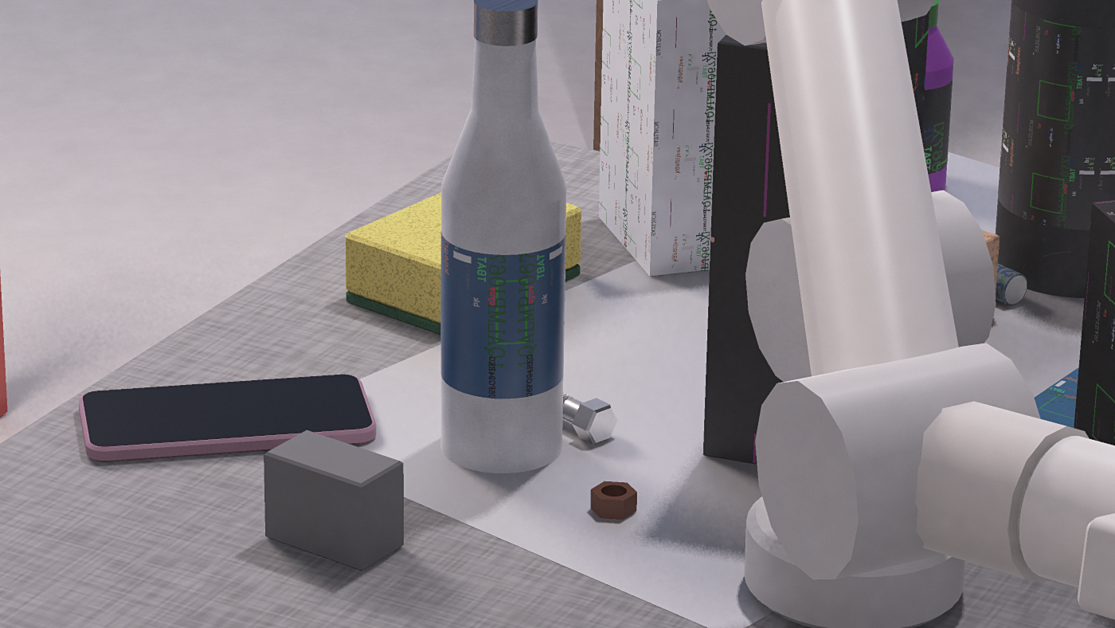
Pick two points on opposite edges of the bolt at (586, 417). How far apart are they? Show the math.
Actual span ≈ 2.8 cm
Edges: (563, 405), (612, 430)
Apparent span = √((612 - 563)² + (430 - 405)²) = 55 px
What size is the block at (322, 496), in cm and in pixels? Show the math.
Actual span ≈ 6.8 cm
Edges: (264, 477), (403, 523)
Apparent span = √((403 - 264)² + (523 - 477)²) = 146 px
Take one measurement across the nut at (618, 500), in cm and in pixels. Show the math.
Actual span ≈ 2.2 cm
Edges: (590, 500), (636, 500)
Apparent span = 636 - 590 = 46 px
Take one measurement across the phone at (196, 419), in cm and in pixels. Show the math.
Actual span ≈ 14.2 cm
Edges: (82, 427), (369, 407)
Apparent span = √((369 - 82)² + (427 - 407)²) = 288 px
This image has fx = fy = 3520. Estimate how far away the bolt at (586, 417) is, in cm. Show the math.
Distance from the camera = focal length · actual span / apparent span = 3520 · 2.8 / 55 = 179.2 cm
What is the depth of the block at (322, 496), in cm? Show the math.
Distance from the camera = focal length · actual span / apparent span = 3520 · 6.8 / 146 = 163.9 cm
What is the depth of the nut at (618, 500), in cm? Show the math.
Distance from the camera = focal length · actual span / apparent span = 3520 · 2.2 / 46 = 168.3 cm
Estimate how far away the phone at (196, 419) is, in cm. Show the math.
Distance from the camera = focal length · actual span / apparent span = 3520 · 14.2 / 288 = 173.6 cm
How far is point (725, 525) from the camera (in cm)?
166.5
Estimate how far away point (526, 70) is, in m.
1.65
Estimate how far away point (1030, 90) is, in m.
1.89
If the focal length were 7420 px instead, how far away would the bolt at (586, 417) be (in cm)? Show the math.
Distance from the camera = focal length · actual span / apparent span = 7420 · 2.8 / 55 = 377.7 cm
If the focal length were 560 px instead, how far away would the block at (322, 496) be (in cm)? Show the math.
Distance from the camera = focal length · actual span / apparent span = 560 · 6.8 / 146 = 26.1 cm
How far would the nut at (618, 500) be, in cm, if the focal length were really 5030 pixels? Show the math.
Distance from the camera = focal length · actual span / apparent span = 5030 · 2.2 / 46 = 240.6 cm
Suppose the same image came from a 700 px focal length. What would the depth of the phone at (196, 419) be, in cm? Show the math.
Distance from the camera = focal length · actual span / apparent span = 700 · 14.2 / 288 = 34.5 cm
